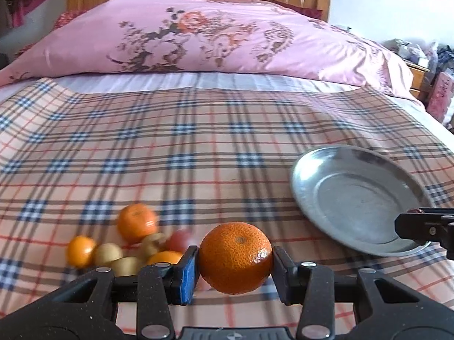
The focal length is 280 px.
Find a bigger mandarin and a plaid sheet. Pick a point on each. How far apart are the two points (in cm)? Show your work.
Bigger mandarin: pixel (234, 256), depth ≈ 12.8 cm
Plaid sheet: pixel (50, 165), depth ≈ 35.8 cm
Difference across the image ≈ 30.0 cm
Depth difference = 35.8 - 12.8 = 23.0 cm
Distance = √(difference across the image² + depth difference²) = √(30.0² + 23.0²) = 37.8 cm
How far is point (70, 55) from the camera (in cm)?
65.8
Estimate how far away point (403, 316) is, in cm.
5.8
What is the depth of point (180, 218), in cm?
30.2
